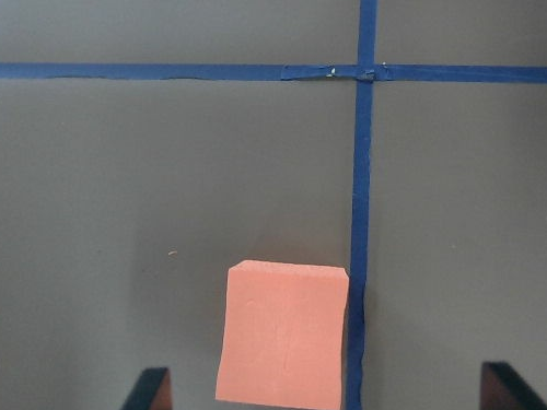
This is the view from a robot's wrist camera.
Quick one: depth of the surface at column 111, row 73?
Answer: About 30.9 centimetres
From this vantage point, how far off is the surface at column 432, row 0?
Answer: About 29.5 centimetres
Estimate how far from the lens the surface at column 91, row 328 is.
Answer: About 30.7 centimetres
